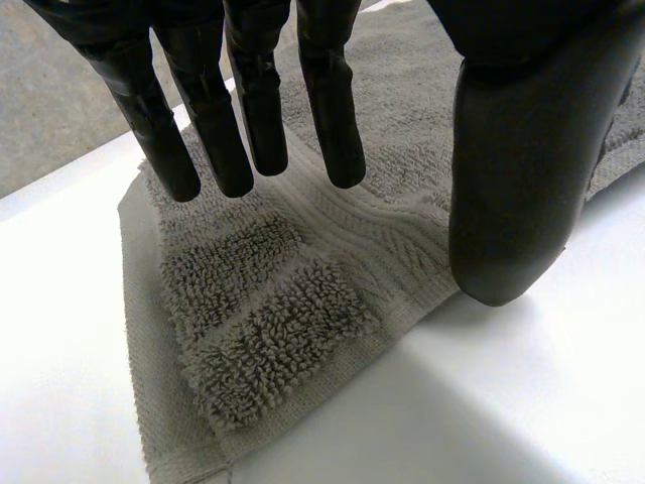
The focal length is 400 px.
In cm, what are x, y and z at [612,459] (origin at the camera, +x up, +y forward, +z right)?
(-6.8, 12.5, 9.2)

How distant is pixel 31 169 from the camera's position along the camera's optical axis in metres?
0.504

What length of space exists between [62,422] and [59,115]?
44.8cm

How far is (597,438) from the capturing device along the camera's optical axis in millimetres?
130

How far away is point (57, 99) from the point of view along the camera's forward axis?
1.614ft

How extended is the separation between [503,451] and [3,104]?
1.981 feet

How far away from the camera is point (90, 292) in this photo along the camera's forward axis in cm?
26.2

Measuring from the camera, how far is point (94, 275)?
276 millimetres

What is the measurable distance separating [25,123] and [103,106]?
9.1cm

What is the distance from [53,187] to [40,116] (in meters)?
0.112

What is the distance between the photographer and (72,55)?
1.584ft

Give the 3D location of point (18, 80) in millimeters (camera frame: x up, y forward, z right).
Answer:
(197, 467, -363)

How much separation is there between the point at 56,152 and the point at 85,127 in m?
0.048

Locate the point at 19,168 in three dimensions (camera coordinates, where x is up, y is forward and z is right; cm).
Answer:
(9.7, 49.7, -38.6)

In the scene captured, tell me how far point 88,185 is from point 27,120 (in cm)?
16.6

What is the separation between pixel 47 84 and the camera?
48.2 centimetres

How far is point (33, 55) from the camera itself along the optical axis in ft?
1.529

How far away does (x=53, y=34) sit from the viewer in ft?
1.537
